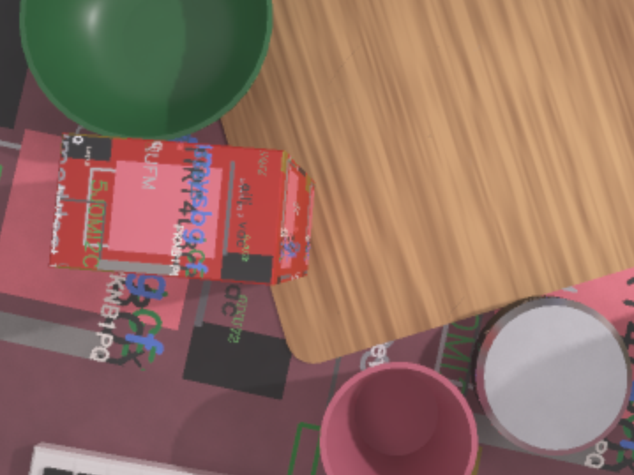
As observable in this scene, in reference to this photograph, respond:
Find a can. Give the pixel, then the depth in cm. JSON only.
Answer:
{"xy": [551, 375], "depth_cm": 43.8}

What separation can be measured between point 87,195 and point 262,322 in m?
0.17

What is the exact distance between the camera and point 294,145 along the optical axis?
48.7 centimetres

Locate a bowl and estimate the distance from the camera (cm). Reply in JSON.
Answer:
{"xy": [145, 16], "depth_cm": 49.2}

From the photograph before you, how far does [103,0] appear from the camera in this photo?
1.603 ft

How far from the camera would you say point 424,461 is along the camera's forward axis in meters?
0.46

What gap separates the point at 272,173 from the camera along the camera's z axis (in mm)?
336

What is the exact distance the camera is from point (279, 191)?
1.101 feet

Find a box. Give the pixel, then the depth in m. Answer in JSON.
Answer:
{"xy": [181, 211], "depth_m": 0.338}

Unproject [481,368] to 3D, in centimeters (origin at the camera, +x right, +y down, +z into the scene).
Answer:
(8.9, 7.1, 44.3)

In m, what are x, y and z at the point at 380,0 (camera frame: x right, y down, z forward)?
(0.038, -0.141, 0.485)

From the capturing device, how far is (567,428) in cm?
43.7

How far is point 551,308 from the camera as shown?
43.9cm

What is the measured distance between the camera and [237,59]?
1.572 feet
